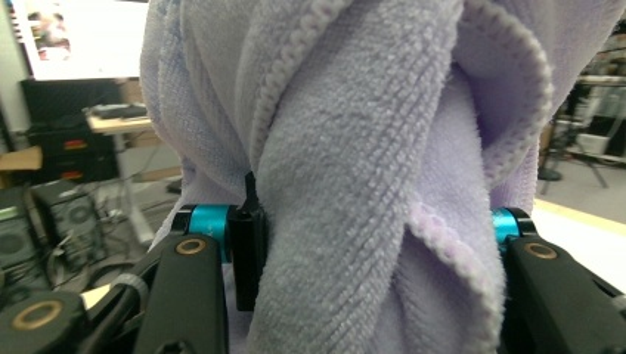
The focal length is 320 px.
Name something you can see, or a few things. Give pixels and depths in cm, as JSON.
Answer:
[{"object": "towel", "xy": [369, 170], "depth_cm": 5.5}]

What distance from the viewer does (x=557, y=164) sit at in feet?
8.915

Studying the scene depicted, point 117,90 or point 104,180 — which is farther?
point 104,180

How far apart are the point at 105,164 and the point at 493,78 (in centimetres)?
275.8

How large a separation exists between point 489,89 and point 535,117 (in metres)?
0.011

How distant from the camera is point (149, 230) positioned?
5.388 ft

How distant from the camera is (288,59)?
0.060 meters

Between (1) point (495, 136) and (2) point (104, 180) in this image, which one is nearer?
(1) point (495, 136)

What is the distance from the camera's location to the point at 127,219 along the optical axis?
182.7 cm

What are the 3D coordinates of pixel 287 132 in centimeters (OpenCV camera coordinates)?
(-0.5, -0.9, 6.1)

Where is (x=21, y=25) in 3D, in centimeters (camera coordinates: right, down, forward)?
(-123.1, -63.8, 134.6)

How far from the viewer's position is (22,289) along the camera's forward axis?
1.218 m

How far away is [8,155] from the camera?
2.107m

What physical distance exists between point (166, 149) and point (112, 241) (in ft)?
1.867

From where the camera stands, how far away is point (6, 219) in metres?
1.145

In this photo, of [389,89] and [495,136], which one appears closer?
[389,89]

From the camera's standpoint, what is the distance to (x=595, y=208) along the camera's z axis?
1964 millimetres
